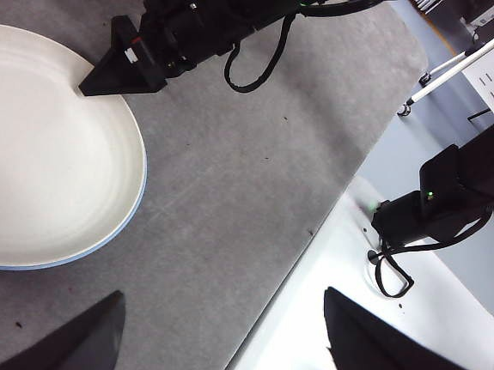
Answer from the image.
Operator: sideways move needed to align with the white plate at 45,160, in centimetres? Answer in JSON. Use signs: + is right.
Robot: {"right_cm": -15.1}
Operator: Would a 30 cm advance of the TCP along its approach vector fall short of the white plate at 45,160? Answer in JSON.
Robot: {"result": false}
